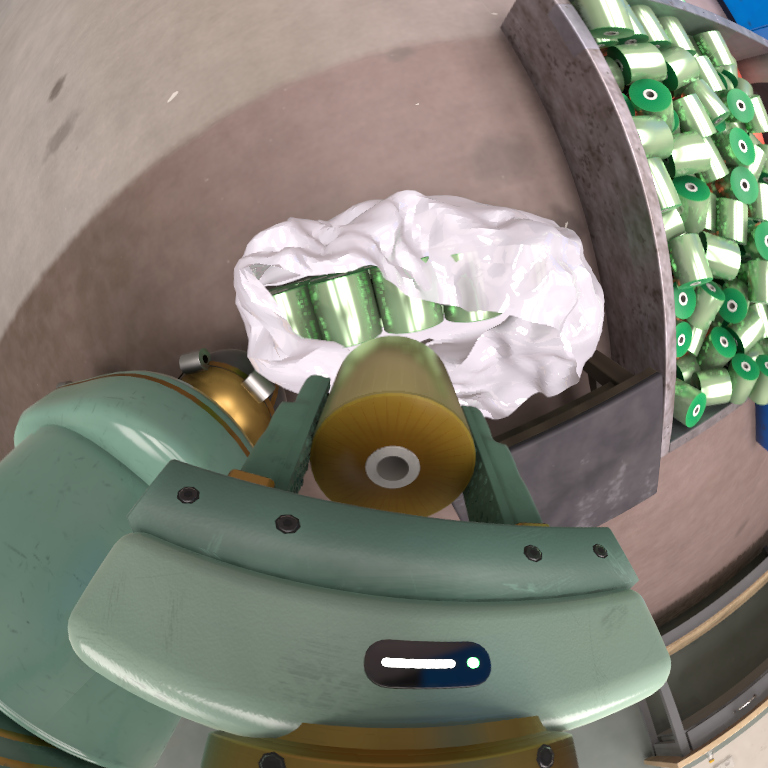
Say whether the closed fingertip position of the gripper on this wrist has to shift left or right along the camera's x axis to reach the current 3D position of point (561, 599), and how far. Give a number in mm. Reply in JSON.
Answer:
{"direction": "right", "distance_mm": 31}

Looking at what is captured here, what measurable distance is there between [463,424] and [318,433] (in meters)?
0.048

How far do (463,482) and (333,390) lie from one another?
0.061m

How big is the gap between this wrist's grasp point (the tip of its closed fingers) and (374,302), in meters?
0.176

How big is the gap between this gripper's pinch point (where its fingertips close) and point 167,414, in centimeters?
23.6

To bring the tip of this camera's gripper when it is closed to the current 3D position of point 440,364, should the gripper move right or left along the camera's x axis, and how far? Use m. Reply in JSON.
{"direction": "right", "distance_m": 0.022}

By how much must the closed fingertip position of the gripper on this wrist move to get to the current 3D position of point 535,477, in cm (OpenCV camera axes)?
(16.2, 9.1, 17.4)

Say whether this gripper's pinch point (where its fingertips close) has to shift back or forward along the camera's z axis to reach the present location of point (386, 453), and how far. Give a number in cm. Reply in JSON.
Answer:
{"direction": "back", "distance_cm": 4.1}

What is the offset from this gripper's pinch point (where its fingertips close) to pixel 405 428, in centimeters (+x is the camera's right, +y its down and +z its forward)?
(0.3, 0.3, -4.5)

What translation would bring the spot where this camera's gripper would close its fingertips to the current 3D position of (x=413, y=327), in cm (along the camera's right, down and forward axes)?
(2.2, -6.2, 13.7)

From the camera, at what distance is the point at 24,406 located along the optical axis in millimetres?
545

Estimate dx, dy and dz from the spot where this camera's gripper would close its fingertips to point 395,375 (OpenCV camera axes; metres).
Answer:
(0.000, -0.015, -0.039)

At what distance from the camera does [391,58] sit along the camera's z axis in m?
0.290

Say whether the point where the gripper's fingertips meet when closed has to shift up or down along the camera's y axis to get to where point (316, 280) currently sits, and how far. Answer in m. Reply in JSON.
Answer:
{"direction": "up", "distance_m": 0.121}

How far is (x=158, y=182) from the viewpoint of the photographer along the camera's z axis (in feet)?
1.170

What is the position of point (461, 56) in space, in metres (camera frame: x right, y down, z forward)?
(0.106, -0.450, 0.283)

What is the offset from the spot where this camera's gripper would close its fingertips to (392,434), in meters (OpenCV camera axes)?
(-0.001, 0.005, -0.044)

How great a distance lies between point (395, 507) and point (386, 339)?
0.247 feet

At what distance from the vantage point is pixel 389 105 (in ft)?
1.063

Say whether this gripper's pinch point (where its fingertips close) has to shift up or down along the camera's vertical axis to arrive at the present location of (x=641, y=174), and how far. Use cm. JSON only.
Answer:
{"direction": "up", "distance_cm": 23.4}
